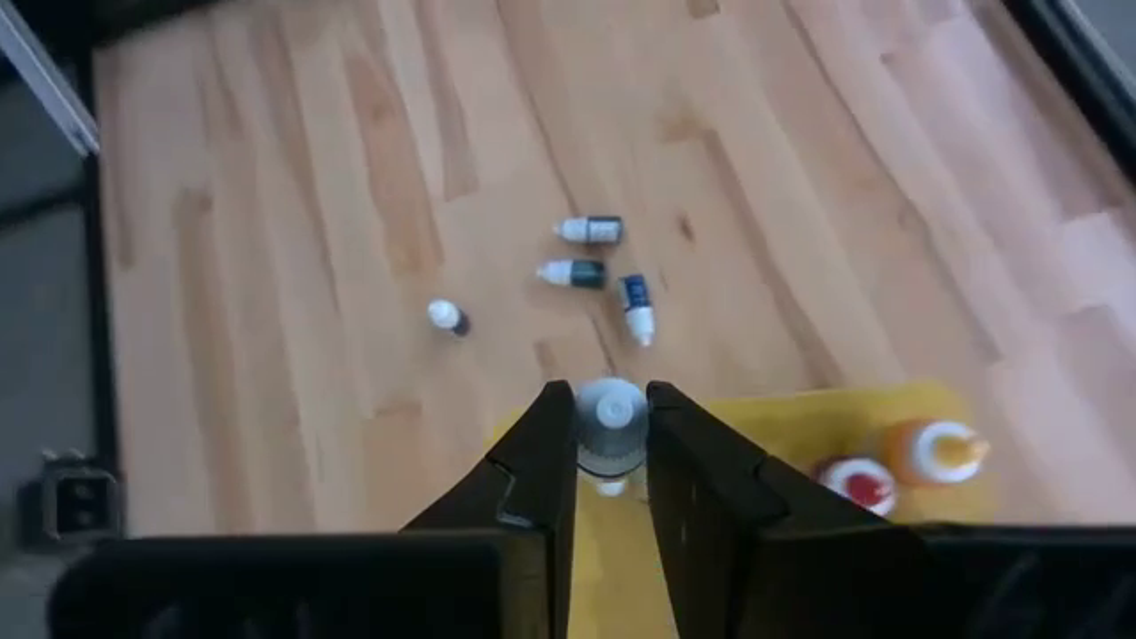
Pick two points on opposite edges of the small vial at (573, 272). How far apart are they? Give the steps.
Real size ≈ 4.6 cm
Endpoints: (540, 269), (605, 276)
Apparent size = √((605 − 540)² + (276 − 269)²) = 65 px
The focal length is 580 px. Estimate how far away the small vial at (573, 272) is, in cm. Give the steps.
Distance = focal length × real size ÷ apparent size = 580 × 4.6 ÷ 65 = 41.0 cm
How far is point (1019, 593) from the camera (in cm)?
3.6
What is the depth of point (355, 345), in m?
0.421
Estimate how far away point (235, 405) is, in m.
0.422
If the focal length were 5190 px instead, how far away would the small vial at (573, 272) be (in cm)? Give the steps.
Distance = focal length × real size ÷ apparent size = 5190 × 4.6 ÷ 65 = 367.3 cm
